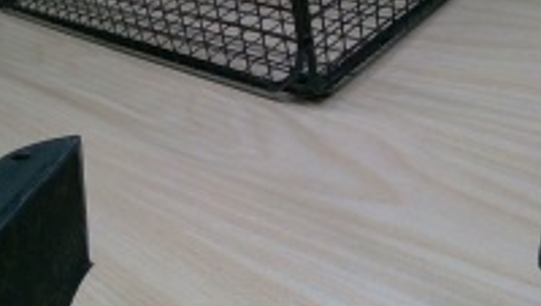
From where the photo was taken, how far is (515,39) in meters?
0.276

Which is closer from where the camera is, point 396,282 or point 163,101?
point 396,282

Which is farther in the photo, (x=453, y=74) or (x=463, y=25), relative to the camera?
(x=463, y=25)

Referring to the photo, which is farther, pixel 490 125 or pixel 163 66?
pixel 163 66

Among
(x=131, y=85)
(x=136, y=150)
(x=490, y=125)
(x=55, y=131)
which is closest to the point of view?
(x=490, y=125)

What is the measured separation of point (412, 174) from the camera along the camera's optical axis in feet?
0.695

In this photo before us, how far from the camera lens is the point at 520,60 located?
260 millimetres

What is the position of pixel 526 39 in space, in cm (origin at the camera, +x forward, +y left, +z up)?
(27.4, -11.9, 5.3)

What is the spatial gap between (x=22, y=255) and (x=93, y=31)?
30.4 centimetres

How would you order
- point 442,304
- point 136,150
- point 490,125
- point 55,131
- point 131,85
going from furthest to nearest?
1. point 131,85
2. point 55,131
3. point 136,150
4. point 490,125
5. point 442,304

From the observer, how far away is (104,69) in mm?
323

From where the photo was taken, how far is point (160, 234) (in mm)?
209

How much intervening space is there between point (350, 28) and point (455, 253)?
16.1cm

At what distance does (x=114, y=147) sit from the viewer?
258 millimetres

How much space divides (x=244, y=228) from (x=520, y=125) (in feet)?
0.366

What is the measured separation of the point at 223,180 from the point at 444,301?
95 millimetres

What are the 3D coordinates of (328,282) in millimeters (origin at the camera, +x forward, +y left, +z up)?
(179, -17, -39)

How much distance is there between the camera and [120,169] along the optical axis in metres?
0.245

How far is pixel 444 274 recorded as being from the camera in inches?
6.87

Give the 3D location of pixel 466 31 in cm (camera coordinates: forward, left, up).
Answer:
(29.0, -9.7, 6.0)

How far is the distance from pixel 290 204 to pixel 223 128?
0.061m

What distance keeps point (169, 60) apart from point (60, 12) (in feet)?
0.444

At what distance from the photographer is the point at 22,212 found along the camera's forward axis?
0.248 feet
